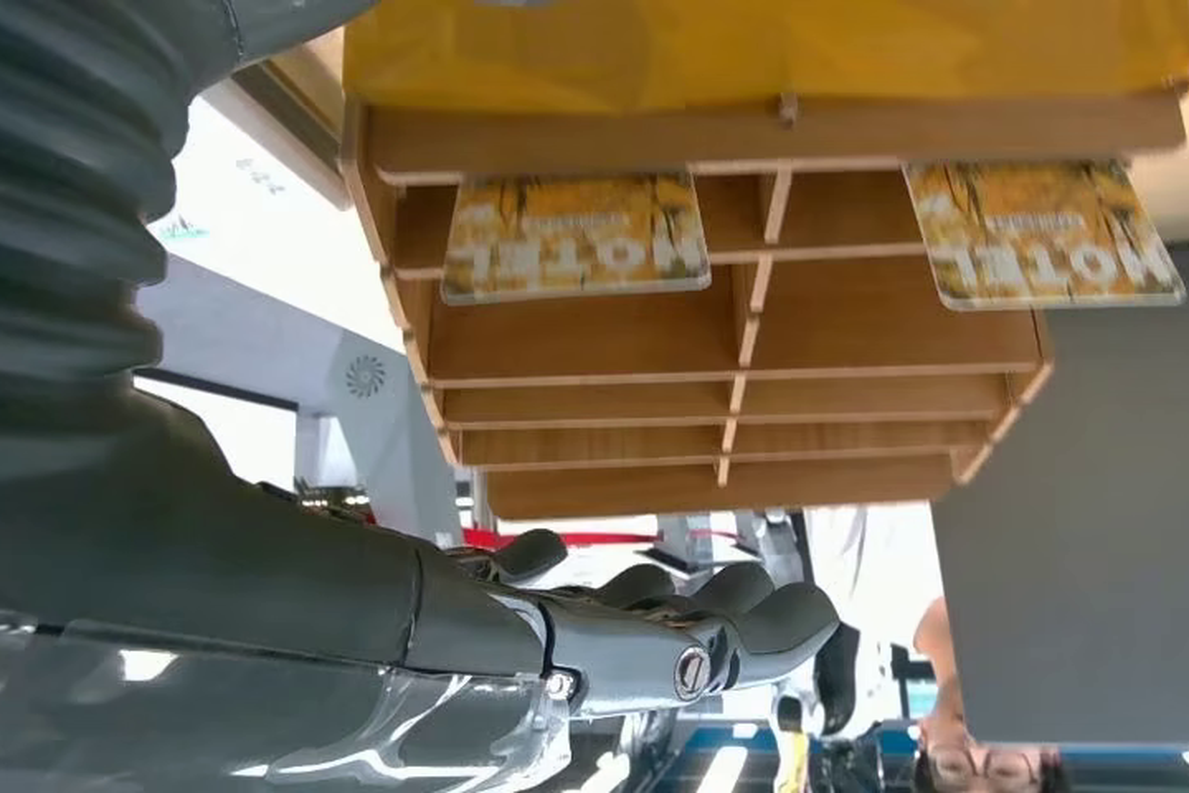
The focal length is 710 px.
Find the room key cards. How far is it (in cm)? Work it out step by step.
Position in the image: (578, 235)
Edges: (448, 243), (702, 228)
Size in pixels = sqrt((702 - 448)**2 + (243 - 228)**2) = 254 px
Physical size ~ 5.4 cm
Depth = focal length * physical size / size in pixels = 710 * 5.4 / 254 = 15.1 cm
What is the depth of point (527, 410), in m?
0.246
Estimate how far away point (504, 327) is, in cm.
23.1
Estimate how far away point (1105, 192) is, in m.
0.168
